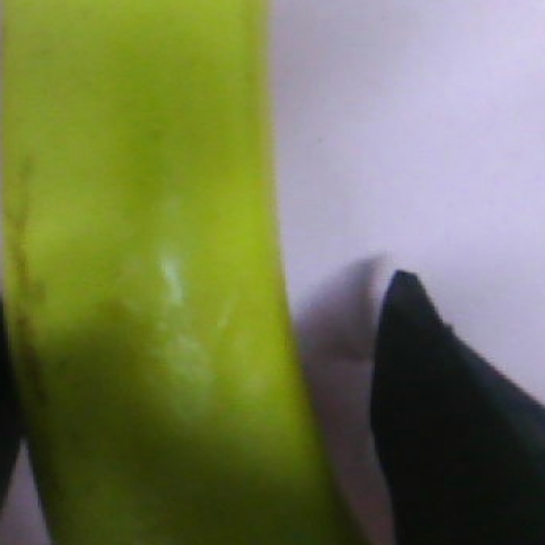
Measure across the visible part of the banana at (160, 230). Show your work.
True size ~ 3.7 cm
Opposite edges: (4, 262), (274, 208)
Apparent size = sqrt((274 - 4)**2 + (262 - 208)**2) = 275 px
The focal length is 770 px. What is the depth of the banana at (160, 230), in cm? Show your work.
Depth = focal length * true size / apparent size = 770 * 3.7 / 275 = 10.4 cm
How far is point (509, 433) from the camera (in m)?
0.085
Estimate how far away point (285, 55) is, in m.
0.142
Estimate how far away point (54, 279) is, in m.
0.097
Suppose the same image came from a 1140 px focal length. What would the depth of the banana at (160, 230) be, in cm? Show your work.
Depth = focal length * true size / apparent size = 1140 * 3.7 / 275 = 15.3 cm
